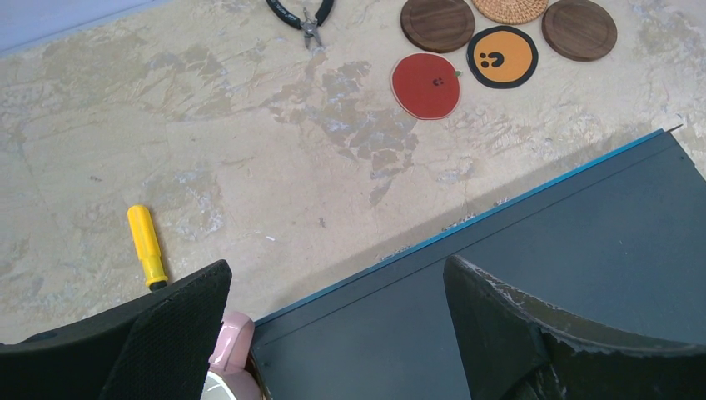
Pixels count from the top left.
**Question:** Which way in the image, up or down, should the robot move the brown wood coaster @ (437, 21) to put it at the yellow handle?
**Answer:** down

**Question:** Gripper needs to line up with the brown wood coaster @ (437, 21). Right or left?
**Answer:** right

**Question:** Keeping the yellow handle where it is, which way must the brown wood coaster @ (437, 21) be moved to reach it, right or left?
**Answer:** left

